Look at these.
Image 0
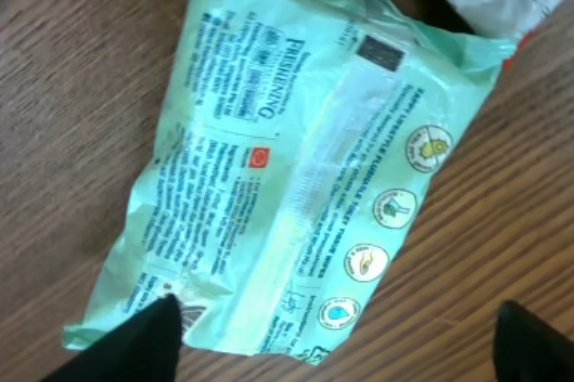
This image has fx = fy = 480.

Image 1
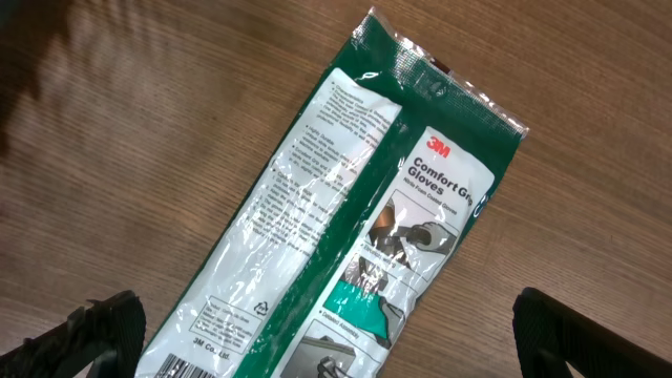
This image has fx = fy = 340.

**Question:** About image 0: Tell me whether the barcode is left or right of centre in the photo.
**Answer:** right

